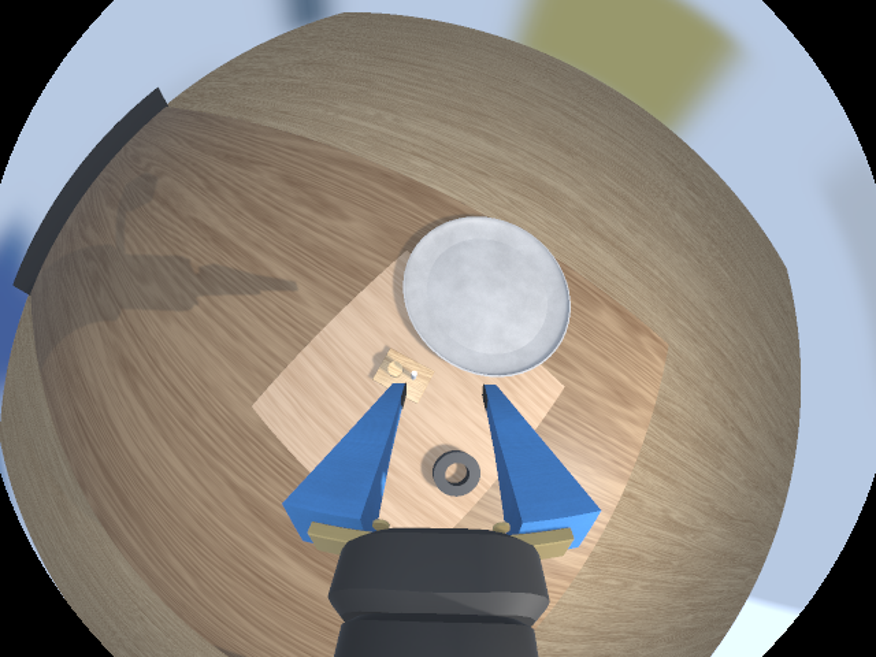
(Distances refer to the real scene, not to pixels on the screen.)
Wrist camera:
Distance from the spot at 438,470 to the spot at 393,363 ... 15 cm
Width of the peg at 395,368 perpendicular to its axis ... 2 cm
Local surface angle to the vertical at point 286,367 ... 89°
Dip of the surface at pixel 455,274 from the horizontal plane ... 0°
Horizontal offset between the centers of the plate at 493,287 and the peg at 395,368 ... 19 cm
